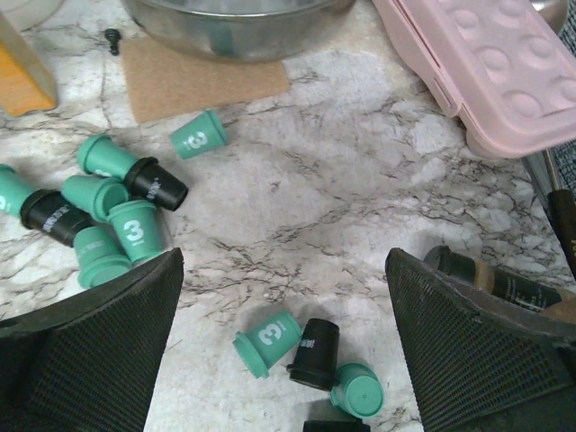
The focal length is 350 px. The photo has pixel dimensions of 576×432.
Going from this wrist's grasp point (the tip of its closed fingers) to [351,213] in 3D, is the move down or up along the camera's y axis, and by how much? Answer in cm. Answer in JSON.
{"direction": "up", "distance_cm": 2.2}

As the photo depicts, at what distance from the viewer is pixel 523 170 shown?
1.088 ft

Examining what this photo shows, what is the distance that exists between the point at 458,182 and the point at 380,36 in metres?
0.182

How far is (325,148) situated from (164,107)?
0.503 ft

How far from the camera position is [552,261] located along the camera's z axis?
302mm

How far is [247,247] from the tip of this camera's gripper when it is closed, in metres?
0.145

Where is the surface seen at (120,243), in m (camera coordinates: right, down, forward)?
(-0.131, 0.020, 0.271)

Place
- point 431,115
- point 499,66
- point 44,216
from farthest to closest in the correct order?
point 431,115, point 499,66, point 44,216

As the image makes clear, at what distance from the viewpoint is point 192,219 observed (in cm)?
29.6

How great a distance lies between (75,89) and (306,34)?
225 millimetres

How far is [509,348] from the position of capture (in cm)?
6.7

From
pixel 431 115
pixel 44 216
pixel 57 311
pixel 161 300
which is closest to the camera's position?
pixel 57 311

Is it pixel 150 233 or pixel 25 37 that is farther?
pixel 25 37

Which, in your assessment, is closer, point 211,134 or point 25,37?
point 211,134

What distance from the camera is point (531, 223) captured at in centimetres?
31.3

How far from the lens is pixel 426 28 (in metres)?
0.319

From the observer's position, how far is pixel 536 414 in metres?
0.064

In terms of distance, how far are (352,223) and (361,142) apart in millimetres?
82

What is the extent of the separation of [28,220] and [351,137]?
27.5 cm

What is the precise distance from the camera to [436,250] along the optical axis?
0.271m

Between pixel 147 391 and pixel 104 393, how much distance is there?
29 millimetres

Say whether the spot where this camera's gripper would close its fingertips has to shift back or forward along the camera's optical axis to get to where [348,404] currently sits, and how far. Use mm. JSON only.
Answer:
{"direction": "forward", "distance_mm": 69}

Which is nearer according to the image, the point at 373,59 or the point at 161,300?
the point at 161,300

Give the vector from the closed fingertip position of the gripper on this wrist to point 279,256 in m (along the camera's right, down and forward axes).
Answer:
(-0.003, 0.014, 0.141)

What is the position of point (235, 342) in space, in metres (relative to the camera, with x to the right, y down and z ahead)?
(-0.037, 0.085, 0.241)

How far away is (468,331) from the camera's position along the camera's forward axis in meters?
0.083

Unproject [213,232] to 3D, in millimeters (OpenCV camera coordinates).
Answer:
(-63, 12, 294)
